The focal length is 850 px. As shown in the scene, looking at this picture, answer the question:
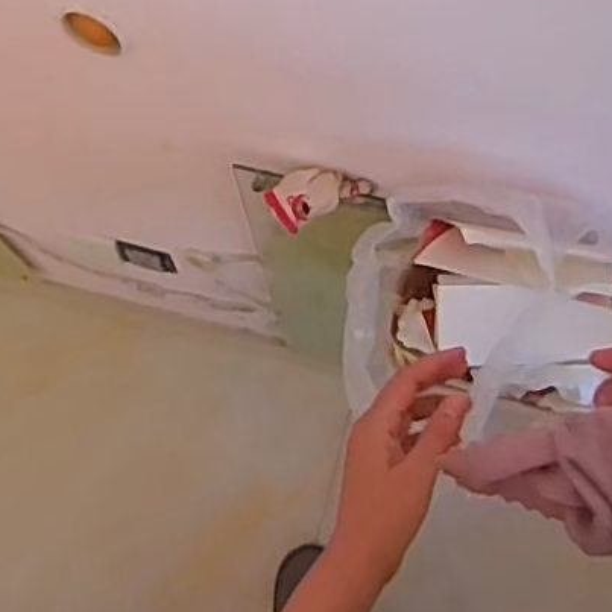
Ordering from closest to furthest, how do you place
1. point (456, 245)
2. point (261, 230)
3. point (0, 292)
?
point (456, 245)
point (261, 230)
point (0, 292)

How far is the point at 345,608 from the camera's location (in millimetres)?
489

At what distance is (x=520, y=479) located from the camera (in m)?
0.492

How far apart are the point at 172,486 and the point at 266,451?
20.0cm

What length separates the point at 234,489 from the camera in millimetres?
1705

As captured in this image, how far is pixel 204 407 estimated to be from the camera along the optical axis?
170.2 centimetres

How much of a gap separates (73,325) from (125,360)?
4.73 inches

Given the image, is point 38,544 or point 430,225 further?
point 38,544

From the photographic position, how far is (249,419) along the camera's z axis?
5.569 feet

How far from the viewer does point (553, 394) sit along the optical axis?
782 mm

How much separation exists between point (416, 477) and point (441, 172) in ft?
1.134

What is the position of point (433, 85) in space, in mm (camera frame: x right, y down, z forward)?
(121, -209, 795)

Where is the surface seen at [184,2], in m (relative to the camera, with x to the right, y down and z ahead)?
(-0.136, -0.340, 0.936)

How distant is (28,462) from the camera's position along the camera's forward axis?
1.661 m

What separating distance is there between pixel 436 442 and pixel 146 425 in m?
1.263

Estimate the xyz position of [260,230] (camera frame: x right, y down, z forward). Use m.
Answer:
(-0.052, -0.088, 0.977)

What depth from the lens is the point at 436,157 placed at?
0.769 meters

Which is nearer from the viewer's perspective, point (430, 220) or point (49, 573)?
point (430, 220)

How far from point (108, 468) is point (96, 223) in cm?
65.2

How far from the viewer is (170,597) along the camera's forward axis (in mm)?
1697

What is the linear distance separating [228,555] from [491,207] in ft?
3.932

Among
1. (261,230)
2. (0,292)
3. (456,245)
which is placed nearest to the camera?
(456,245)
